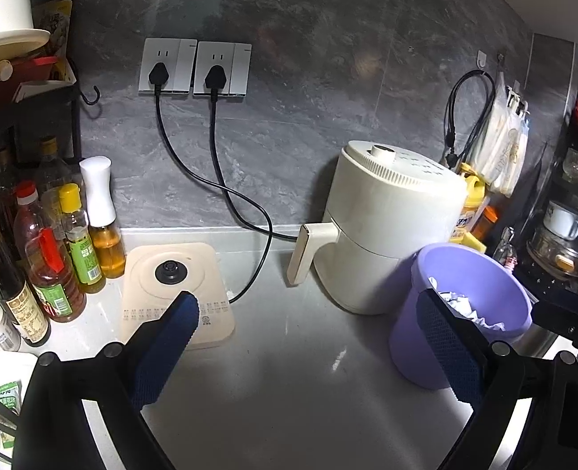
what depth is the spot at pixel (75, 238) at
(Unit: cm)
The camera is 32.4 cm from the spot at pixel (75, 238).
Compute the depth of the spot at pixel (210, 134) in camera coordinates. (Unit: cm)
Somewhere near 41.9 cm.
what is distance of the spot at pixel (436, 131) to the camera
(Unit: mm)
It's 553 mm away.
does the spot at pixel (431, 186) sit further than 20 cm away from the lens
Yes.
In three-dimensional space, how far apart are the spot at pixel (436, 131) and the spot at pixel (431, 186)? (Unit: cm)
Roughly 32.6 cm in a straight line.
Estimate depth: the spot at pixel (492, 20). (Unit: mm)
Roughly 398 mm.
